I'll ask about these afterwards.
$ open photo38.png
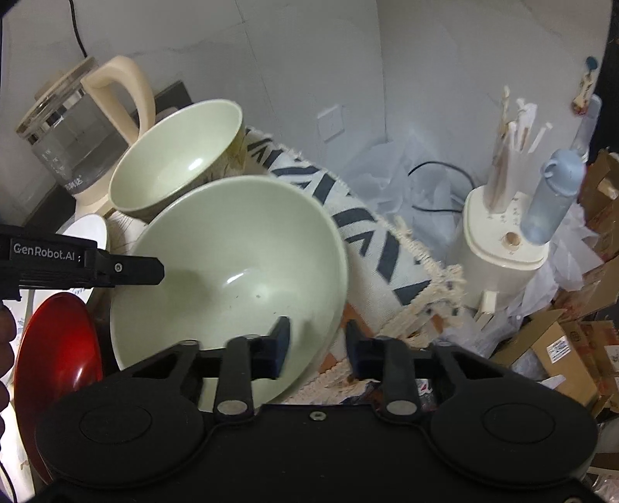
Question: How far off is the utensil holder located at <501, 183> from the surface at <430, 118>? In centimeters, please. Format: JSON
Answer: {"result_cm": 38.8}

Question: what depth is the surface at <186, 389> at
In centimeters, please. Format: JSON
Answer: {"result_cm": 6.4}

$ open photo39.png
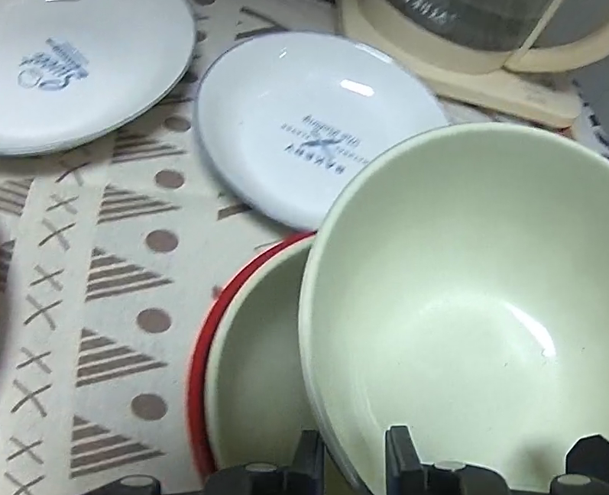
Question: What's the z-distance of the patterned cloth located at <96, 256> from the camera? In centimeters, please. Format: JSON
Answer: {"result_cm": 29.0}

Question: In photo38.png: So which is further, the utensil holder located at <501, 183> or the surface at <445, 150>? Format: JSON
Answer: {"result": "surface at <445, 150>"}

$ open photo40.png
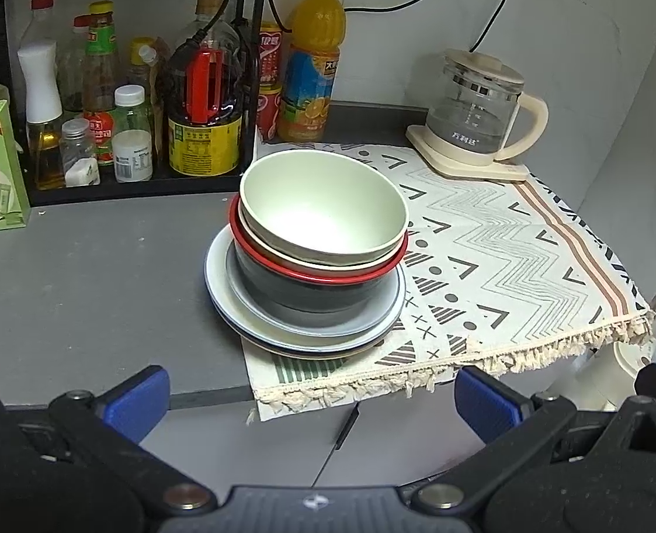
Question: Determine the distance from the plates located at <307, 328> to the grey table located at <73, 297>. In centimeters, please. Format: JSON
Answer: {"result_cm": 24.9}

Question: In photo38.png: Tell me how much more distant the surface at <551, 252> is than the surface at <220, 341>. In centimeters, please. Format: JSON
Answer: {"result_cm": 37.2}

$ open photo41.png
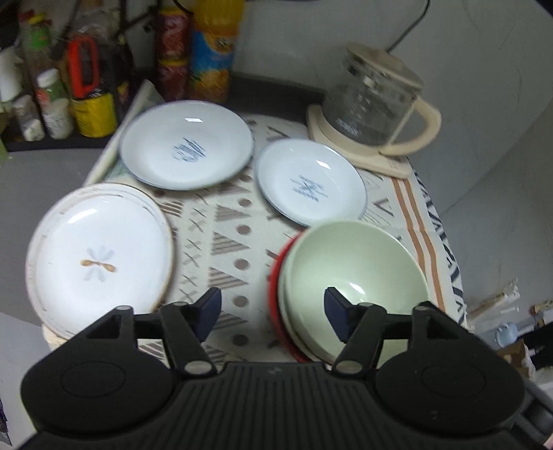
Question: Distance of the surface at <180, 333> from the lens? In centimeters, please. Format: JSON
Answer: {"result_cm": 7.7}

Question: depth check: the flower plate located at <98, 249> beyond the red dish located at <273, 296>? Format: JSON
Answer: {"result": true}

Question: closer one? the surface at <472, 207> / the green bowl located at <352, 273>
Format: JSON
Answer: {"result": "green bowl located at <352, 273>"}

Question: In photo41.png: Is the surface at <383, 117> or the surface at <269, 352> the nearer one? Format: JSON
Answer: {"result": "surface at <269, 352>"}

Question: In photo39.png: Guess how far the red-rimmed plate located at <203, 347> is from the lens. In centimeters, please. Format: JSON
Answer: {"result_cm": 20.3}

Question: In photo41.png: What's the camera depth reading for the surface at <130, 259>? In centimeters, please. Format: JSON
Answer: {"result_cm": 26.1}

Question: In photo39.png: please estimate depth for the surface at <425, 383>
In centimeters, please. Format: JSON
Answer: {"result_cm": 19.3}

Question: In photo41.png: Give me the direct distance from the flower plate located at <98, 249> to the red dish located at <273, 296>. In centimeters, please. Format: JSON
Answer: {"result_cm": 21.6}

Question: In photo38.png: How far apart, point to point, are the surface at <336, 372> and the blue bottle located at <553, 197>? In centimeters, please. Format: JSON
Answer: {"result_cm": 43.0}

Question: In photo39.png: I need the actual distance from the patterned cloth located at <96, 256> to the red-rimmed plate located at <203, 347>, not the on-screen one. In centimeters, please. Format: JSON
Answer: {"result_cm": 11.9}

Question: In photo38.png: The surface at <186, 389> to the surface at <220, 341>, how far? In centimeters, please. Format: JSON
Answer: {"result_cm": 12.2}

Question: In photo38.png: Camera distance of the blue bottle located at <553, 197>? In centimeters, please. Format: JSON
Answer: {"result_cm": 33.9}

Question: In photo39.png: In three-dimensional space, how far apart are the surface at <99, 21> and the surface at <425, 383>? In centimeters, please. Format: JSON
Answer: {"result_cm": 33.3}

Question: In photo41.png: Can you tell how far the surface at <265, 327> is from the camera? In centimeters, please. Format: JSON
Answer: {"result_cm": 27.0}

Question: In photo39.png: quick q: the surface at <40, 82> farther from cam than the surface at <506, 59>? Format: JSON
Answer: {"result": false}

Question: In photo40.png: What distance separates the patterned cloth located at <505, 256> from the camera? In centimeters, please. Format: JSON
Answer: {"result_cm": 57.2}

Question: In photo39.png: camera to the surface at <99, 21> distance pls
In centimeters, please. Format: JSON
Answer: {"result_cm": 36.7}

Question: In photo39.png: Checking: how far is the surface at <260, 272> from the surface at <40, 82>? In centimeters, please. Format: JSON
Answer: {"result_cm": 24.1}

